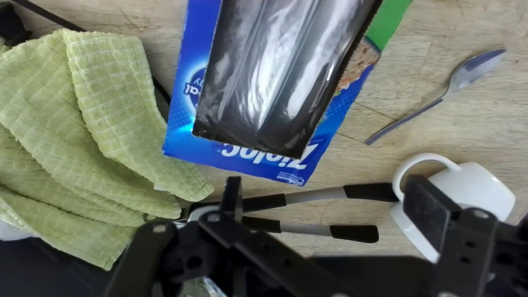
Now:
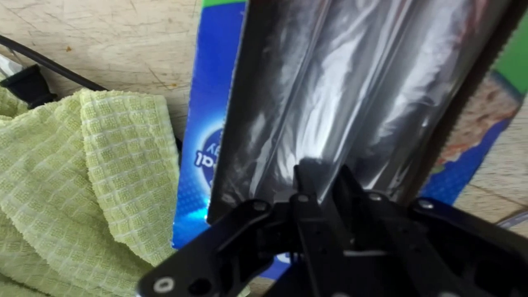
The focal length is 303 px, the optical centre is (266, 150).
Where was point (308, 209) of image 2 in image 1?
on the gripper
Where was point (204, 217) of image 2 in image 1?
[190, 130]
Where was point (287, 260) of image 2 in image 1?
[246, 157]
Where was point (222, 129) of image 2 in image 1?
[205, 68]
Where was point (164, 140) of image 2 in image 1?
[142, 75]
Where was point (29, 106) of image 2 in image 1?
[7, 42]
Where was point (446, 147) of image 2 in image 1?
[341, 80]
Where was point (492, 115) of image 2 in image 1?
[366, 61]
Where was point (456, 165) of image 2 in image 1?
[346, 91]
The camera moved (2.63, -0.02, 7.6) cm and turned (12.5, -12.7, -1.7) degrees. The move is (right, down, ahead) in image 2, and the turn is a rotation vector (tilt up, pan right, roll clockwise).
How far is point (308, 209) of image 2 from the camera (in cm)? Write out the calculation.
In image 1: it moves with the camera, so can't triangulate
Estimated depth ≈ 11.8 cm
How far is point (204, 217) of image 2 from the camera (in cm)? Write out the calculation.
In image 1: (190, 130)
Lens distortion: small
Corrected for the turn = (190, 130) rotated by (-12.5, 12.7, 1.7) degrees = (258, 195)
Parallax in x = 258 − 204 = 54 px
Pixels from centre = 258 − 266 = -8 px
Depth = (focal length × move right − pixels from centre × move ahead) ÷ parallax = (303 × 2.63 − (-8) × 7.6) ÷ 54 = (796.89 − (-60.8)) ÷ 54 = 857.69 ÷ 54 = 15.9 cm
